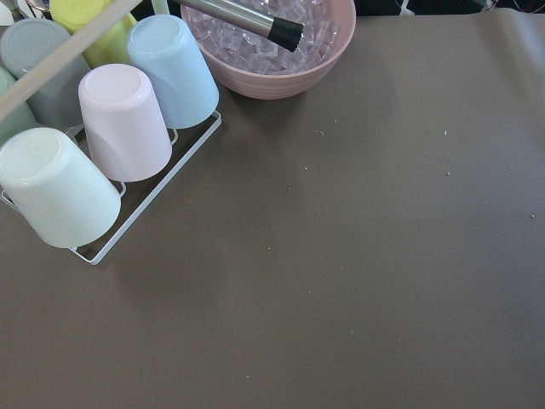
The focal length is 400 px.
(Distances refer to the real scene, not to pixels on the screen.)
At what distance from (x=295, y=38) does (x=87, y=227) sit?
0.298 m

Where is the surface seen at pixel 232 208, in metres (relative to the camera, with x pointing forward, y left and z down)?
(0.456, 0.047, 0.002)

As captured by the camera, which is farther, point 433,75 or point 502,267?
point 433,75

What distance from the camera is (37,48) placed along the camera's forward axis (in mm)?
327

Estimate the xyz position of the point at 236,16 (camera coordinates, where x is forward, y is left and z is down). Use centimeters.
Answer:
(43.1, 4.0, -20.7)

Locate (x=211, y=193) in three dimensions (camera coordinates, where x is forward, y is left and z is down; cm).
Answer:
(46.0, 7.1, -1.5)

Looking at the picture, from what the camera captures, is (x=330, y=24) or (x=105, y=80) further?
(x=330, y=24)

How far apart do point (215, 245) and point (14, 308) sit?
21.0cm

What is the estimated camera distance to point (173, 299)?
41.4 centimetres

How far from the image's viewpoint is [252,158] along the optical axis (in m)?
0.481

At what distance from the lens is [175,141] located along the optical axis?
0.478 meters

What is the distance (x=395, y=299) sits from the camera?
0.435 meters

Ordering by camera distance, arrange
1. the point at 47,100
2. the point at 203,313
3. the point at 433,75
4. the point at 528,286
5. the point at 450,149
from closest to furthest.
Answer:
the point at 47,100 → the point at 203,313 → the point at 528,286 → the point at 450,149 → the point at 433,75

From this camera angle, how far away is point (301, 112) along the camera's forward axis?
0.510 m

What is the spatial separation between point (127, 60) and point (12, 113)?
0.377ft

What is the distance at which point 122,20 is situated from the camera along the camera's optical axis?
36.6 centimetres

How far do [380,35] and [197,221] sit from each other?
37.5 centimetres

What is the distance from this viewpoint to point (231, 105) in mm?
505

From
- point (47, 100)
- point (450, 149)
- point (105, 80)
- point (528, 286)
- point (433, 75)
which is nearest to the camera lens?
point (105, 80)

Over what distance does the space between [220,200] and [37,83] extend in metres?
0.215

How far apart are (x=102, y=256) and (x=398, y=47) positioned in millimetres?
477

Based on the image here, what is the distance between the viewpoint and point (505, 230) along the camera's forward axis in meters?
0.476

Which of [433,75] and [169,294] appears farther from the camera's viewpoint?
[433,75]
